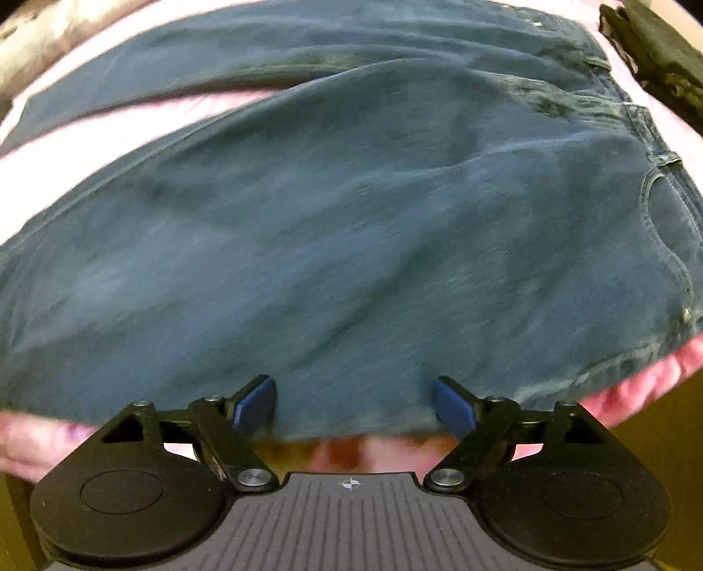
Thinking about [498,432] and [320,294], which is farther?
[320,294]

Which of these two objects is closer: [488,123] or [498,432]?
[498,432]

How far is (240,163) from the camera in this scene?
0.17m

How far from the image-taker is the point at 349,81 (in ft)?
0.57

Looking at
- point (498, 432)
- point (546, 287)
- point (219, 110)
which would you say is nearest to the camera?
point (498, 432)

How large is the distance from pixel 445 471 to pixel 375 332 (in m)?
0.09

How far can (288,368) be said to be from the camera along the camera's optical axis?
0.14m

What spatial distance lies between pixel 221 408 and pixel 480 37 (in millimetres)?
336

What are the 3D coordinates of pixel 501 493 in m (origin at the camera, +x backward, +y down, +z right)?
(-0.049, 0.037, 0.030)

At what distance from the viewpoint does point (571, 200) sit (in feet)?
0.49

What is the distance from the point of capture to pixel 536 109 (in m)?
0.17

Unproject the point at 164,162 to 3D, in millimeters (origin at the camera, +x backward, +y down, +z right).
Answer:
(-181, -94, -122)

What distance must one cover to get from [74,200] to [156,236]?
0.375ft

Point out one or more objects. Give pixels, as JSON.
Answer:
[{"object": "pocket", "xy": [668, 229]}]

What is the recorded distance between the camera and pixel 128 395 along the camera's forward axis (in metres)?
0.14

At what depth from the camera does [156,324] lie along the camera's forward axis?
0.496 ft

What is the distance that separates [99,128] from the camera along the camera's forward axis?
0.21m
